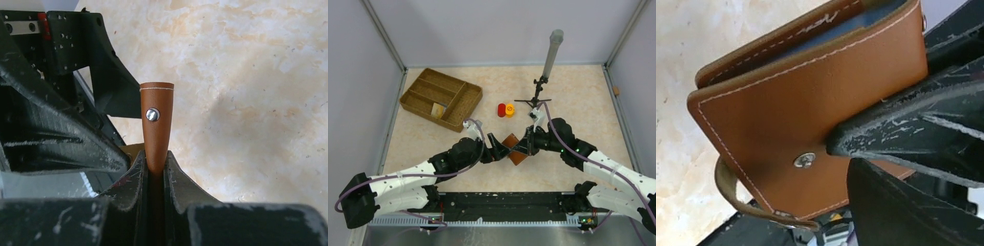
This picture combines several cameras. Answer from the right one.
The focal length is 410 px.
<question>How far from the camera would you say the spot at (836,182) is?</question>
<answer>approximately 18.0 centimetres</answer>
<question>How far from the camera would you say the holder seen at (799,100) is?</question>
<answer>approximately 13.5 centimetres</answer>
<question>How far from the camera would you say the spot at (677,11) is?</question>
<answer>approximately 30.2 centimetres</answer>
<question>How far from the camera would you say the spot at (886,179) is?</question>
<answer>approximately 12.5 centimetres</answer>
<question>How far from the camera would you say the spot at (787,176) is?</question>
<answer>approximately 16.3 centimetres</answer>
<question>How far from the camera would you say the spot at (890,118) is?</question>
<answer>approximately 15.5 centimetres</answer>
